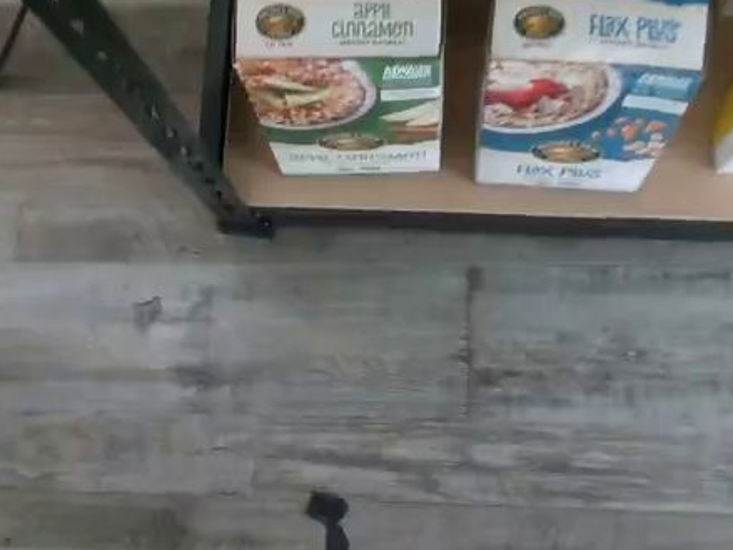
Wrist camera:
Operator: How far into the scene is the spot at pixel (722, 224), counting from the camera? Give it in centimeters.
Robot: 79.2 centimeters
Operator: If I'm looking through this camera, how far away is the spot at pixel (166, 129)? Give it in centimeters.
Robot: 61.8 centimeters
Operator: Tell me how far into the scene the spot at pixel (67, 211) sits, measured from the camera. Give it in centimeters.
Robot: 90.5 centimeters
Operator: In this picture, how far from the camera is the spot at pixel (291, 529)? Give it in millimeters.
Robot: 836 millimeters
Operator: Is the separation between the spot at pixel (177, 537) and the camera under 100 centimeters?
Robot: yep
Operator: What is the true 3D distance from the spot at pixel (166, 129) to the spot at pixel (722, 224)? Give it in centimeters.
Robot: 43.9 centimeters
